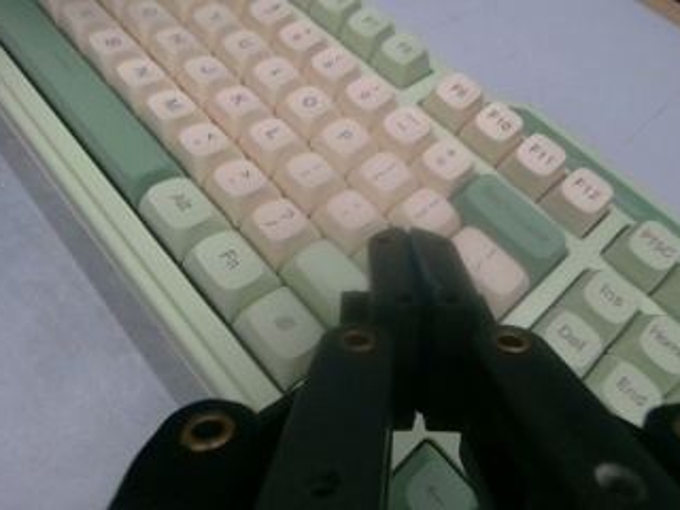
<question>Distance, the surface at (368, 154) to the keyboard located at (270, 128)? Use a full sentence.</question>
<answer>The 3D distance between the surface at (368, 154) and the keyboard located at (270, 128) comes to 33 millimetres.</answer>
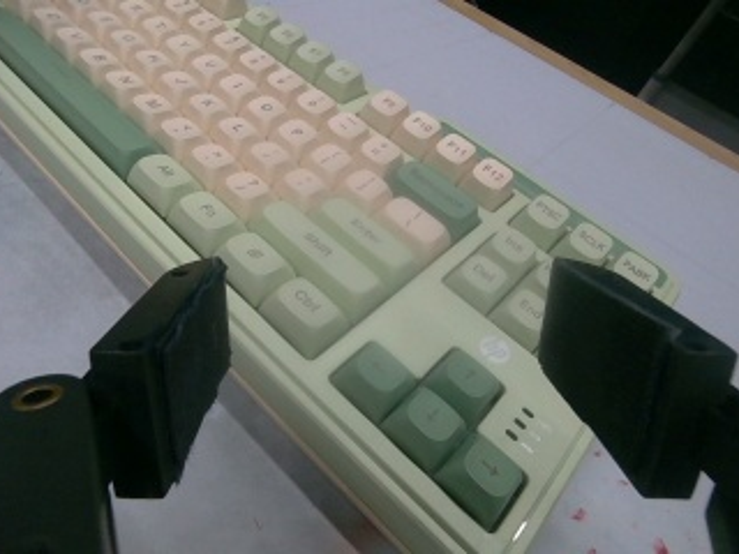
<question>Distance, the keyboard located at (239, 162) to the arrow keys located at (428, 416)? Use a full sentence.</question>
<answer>The 3D distance between the keyboard located at (239, 162) and the arrow keys located at (428, 416) comes to 117 millimetres.</answer>
